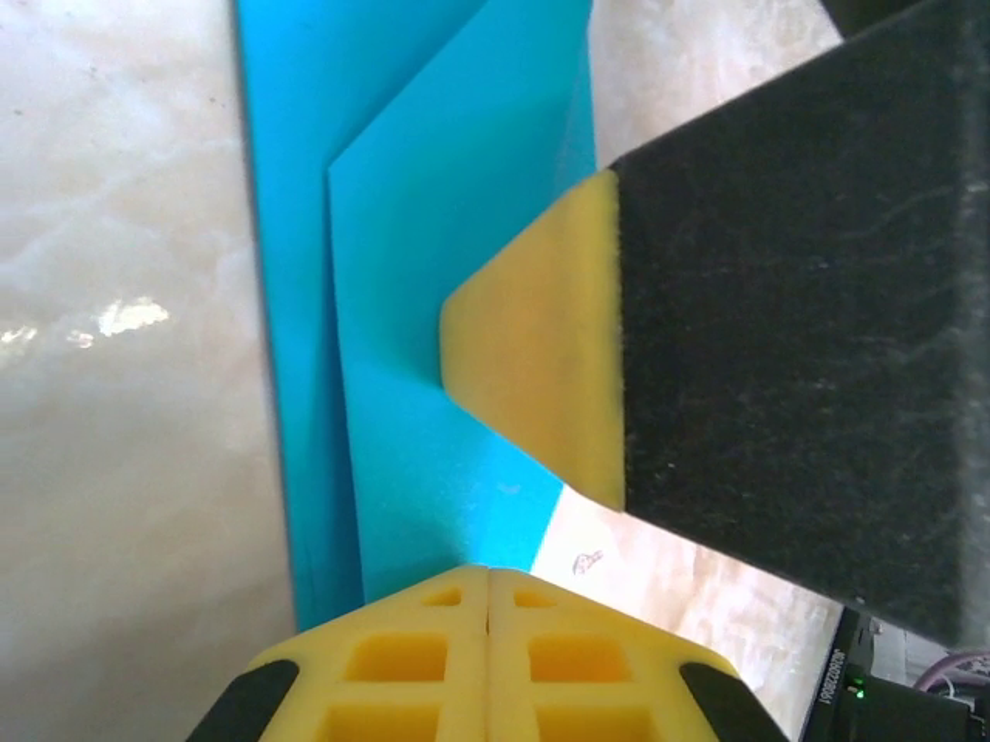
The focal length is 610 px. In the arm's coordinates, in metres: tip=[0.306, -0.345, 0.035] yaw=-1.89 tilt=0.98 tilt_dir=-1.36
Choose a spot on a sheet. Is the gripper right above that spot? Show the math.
Sheet: at (418, 309)
Where the gripper would land: (412, 574)
Offset right in the image ~ 0.003 m
Offset up in the image ~ 0.046 m
Image right, in the arm's axes = (cos(yaw), sin(yaw)) = (cos(-1.89), sin(-1.89)) = (-0.314, -0.949)
Image up, in the arm's axes = (-sin(yaw), cos(yaw)) = (0.949, -0.314)
Move = offset right * image right + offset up * image up = 0.003 * (-0.314, -0.949) + 0.046 * (0.949, -0.314) = (0.043, -0.017) m
Goal = tip + move = (0.306, -0.345) + (0.043, -0.017) = (0.349, -0.362) m
Length of the move = sqrt(0.043**2 + (-0.017)**2) = 0.046 m
Lined up (within 0.02 m)? 0.046 >= 0.02, so no
